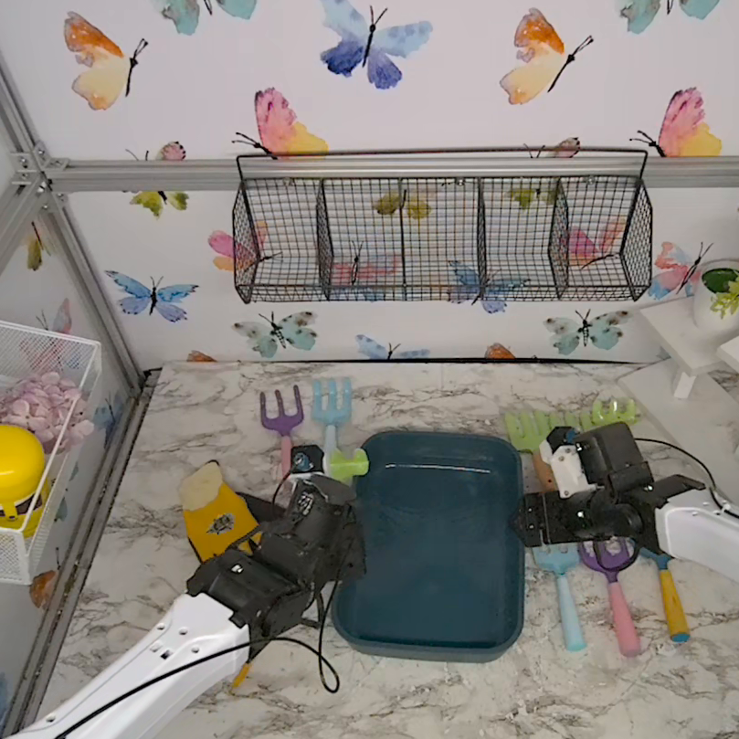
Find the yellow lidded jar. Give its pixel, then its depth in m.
(1, 466), 0.643 m
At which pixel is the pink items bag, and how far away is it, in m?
(50, 405), 0.704 m
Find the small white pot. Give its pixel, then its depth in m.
(717, 271), 1.063 m
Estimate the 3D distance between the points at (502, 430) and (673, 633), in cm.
41.7
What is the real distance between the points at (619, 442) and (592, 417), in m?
0.42
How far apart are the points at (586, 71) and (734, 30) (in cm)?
17.8
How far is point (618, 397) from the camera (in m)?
1.20
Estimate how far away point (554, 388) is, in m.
1.23
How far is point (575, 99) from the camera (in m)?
0.91
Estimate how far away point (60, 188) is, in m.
0.96
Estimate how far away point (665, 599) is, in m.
0.95
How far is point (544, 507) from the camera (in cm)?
84.4
